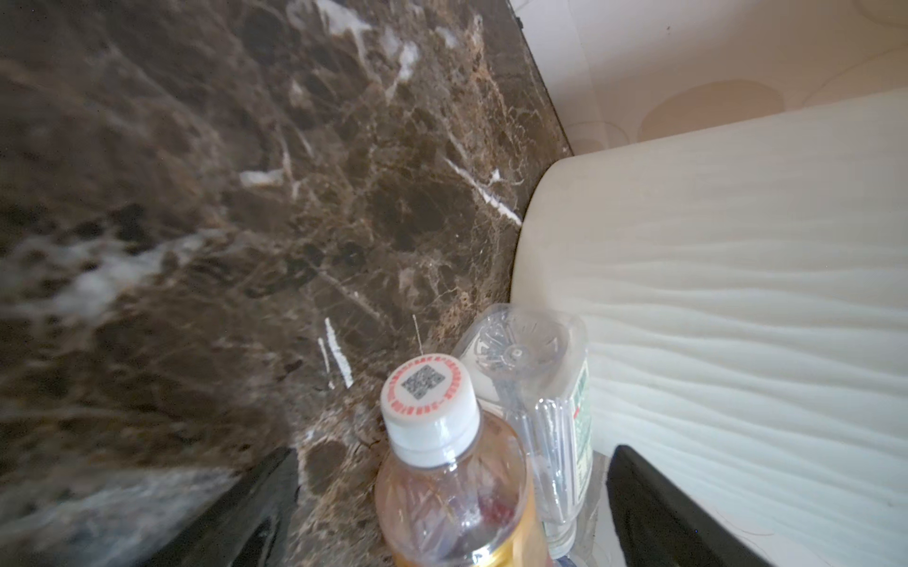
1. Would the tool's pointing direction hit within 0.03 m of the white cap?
Yes.
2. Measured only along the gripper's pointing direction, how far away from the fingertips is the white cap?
0.006 m.
